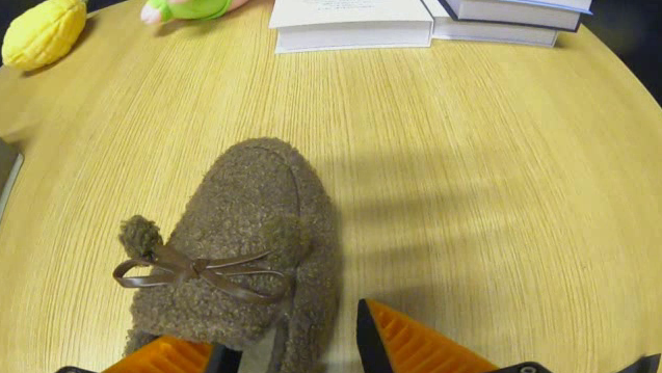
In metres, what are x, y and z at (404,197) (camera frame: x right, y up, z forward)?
(0.050, -0.009, 0.228)

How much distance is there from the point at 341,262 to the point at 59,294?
22.4cm

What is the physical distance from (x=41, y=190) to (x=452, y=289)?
0.376 meters

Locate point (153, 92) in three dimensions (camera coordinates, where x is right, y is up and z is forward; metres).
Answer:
(-0.190, 0.114, 0.319)

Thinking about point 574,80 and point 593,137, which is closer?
point 593,137

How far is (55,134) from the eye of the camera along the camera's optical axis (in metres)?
0.301

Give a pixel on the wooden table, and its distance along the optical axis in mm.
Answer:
(510,175), 233 mm

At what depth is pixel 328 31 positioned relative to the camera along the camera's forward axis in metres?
0.305

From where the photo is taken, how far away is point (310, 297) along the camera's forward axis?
0.148 m

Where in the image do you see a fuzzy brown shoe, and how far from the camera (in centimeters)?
[240,247], 14.8 centimeters

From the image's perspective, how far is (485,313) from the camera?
17.7 centimetres

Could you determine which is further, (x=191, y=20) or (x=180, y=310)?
(x=191, y=20)

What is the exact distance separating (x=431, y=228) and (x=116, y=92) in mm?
370

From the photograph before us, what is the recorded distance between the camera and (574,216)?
20.8cm

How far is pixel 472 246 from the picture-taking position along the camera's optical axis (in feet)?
0.669

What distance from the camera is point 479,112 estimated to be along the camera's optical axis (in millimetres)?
269

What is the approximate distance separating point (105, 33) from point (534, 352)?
71.8 centimetres

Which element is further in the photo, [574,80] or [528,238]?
[574,80]

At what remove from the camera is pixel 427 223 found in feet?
0.707
